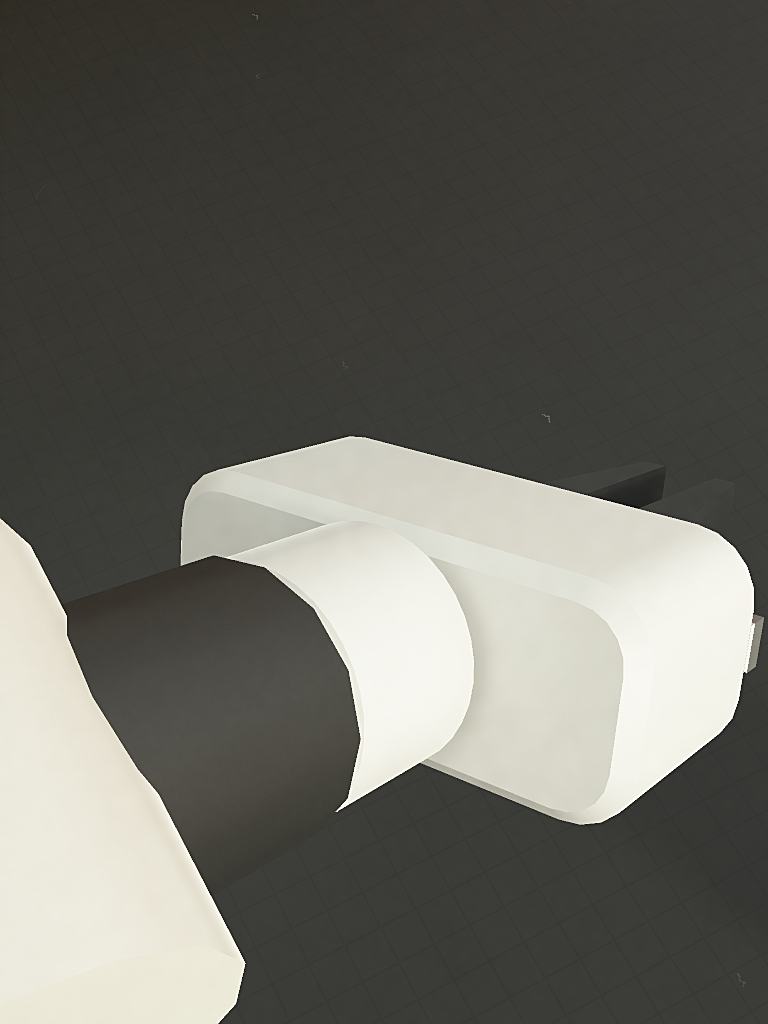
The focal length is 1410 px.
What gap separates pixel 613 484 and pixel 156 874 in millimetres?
222

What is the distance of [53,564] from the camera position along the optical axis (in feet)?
1.711

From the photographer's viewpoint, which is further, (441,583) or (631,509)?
(631,509)

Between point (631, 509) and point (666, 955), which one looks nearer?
point (631, 509)

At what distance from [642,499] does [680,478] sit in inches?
5.99

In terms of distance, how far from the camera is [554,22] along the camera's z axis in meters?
0.677

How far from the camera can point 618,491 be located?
14.77 inches

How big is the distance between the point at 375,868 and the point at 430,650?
22.4 centimetres

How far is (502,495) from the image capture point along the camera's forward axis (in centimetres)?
29.8

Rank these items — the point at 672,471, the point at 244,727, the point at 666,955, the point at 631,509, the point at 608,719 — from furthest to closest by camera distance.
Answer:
the point at 672,471 > the point at 666,955 > the point at 631,509 > the point at 608,719 > the point at 244,727

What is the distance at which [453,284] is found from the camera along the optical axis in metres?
0.590

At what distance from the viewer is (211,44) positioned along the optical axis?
2.213 feet

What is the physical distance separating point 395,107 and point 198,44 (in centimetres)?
10.5

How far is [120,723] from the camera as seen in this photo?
197mm

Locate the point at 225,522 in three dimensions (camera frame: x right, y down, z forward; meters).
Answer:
(-0.034, 0.002, 0.299)

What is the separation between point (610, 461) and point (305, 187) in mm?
192

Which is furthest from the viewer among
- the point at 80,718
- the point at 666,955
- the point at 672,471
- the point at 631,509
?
the point at 672,471

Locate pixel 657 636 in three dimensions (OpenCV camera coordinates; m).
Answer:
(0.049, 0.022, 0.251)

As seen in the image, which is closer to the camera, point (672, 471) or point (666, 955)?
point (666, 955)

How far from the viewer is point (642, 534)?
279mm

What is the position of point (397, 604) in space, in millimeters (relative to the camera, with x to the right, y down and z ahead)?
(2, 16, 251)

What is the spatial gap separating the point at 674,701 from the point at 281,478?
0.094 meters

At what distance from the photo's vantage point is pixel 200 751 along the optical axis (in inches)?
8.06
